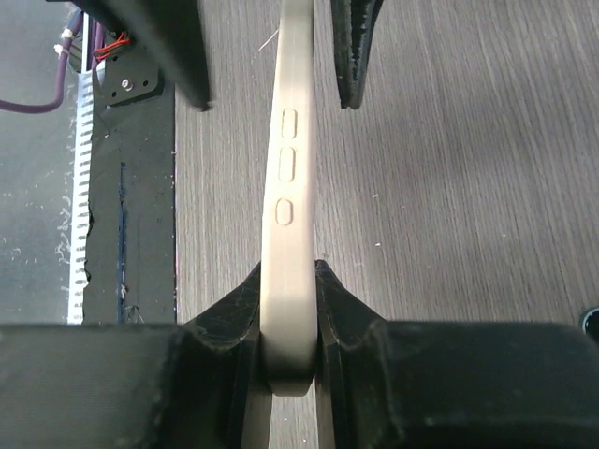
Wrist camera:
Question: Estimate the camera's range to the case near (288,168). (Unit: mm)
Answer: 92

Question: Estimate the camera's range to pixel (431,256). (Unit: mm)
Answer: 239

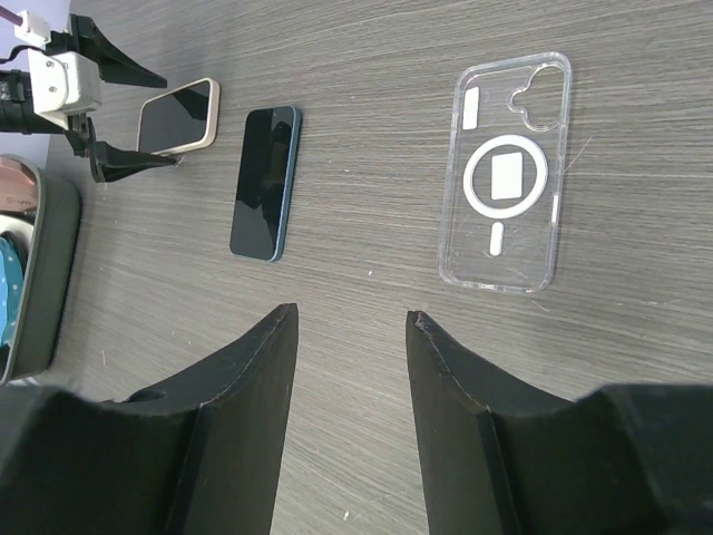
Question: Estimate the camera's range to pixel (262,54). (Unit: mm)
Answer: 445

Question: Estimate the camera's range to pixel (676,288). (Unit: mm)
Answer: 233

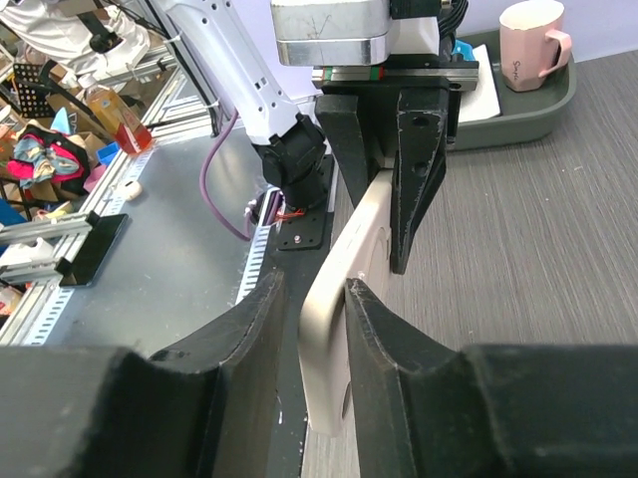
Question: Estimate the camera's range to pixel (271,66). (Unit: mm)
Answer: 783

Question: Estimate the camera's range to pixel (115,265). (Unit: mm)
Answer: 680

